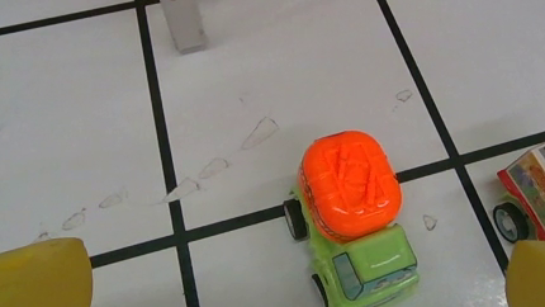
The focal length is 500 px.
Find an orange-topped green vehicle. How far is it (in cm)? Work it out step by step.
Pixel: (349, 189)
Edge pixels: (315, 142), (387, 304)
Span in pixels = sqrt((387 - 315)**2 + (304 - 142)**2) = 177 px
True span ~ 5.2 cm
Distance = focal length * true span / span in pixels = 500 * 5.2 / 177 = 14.7 cm
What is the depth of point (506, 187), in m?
0.163
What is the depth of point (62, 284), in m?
0.084
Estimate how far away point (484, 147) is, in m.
0.183
